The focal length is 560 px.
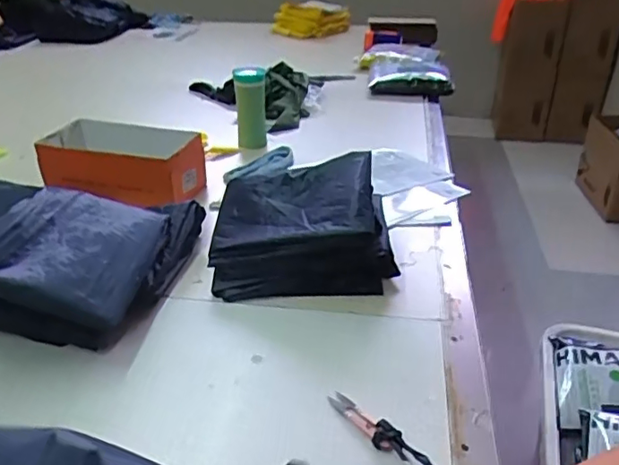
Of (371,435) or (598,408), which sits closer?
(371,435)

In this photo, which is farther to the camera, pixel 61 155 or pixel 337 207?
pixel 61 155

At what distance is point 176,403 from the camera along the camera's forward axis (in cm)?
68.5

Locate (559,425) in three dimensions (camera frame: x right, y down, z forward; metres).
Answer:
(0.602, 0.464, 1.361)

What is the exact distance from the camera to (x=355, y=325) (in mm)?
817

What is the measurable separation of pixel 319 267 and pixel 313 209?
99 millimetres

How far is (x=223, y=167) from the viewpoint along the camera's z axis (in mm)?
1333

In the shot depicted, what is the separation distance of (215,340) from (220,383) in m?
0.076

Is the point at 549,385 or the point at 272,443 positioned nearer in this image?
the point at 272,443

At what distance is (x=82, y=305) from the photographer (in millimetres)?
725

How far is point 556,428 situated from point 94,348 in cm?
105.6

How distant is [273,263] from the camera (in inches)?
33.94

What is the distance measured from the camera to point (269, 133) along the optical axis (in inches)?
59.15

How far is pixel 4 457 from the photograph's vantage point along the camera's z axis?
30.1cm

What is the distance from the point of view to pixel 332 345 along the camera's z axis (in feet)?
2.524

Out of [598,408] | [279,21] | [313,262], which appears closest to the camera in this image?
[313,262]

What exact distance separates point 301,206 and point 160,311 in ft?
0.898

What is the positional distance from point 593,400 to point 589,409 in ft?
0.074

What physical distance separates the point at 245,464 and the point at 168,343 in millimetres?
208

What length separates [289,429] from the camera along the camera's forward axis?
2.141 ft

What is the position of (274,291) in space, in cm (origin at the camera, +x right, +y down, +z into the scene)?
(-5.4, 9.2, 87.2)

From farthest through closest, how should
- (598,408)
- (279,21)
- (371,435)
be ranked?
(279,21), (598,408), (371,435)

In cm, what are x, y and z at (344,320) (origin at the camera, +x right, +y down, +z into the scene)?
(5.1, 12.9, 82.6)
